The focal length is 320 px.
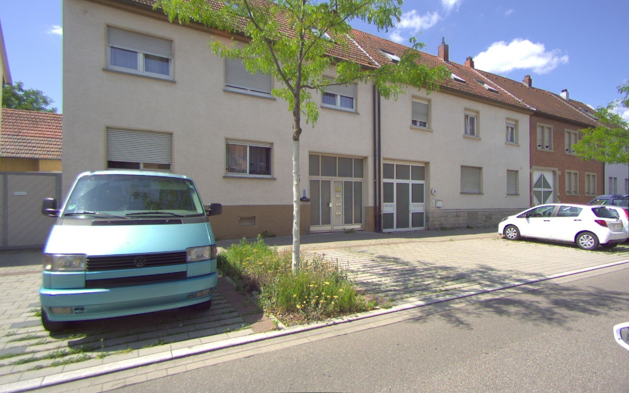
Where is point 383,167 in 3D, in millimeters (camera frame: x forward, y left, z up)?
(15292, -3170, 1414)

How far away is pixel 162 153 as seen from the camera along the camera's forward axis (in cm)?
1016

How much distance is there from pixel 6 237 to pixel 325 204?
9.83 m

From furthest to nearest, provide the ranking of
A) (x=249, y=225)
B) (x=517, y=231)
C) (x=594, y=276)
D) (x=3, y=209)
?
(x=517, y=231) > (x=249, y=225) > (x=3, y=209) > (x=594, y=276)

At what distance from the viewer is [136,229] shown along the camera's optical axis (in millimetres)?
3680

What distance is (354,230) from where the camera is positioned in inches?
545

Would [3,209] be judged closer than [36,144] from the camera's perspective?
Yes

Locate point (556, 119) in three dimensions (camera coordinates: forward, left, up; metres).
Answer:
(23.30, -17.28, 5.53)

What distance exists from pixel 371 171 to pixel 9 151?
20485 mm

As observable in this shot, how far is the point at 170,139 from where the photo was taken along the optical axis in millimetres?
10218

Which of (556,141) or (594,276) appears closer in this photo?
(594,276)

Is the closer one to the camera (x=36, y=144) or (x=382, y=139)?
(x=382, y=139)

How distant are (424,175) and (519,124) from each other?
940cm

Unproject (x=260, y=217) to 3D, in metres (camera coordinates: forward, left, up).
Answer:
(11.69, 2.04, -0.64)

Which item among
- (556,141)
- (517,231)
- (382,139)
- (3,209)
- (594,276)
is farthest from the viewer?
(556,141)

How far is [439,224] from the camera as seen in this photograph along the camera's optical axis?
16676 mm

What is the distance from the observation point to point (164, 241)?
3.68 metres

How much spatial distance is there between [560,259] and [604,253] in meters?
2.52

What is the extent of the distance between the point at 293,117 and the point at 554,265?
717cm

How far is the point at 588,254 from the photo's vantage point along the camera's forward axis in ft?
31.1

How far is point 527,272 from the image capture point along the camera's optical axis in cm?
702

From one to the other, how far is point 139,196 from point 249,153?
5630 mm

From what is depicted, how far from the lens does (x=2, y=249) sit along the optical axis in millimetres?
8507
